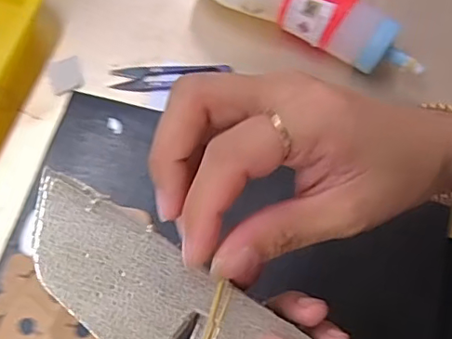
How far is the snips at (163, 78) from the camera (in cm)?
46.4
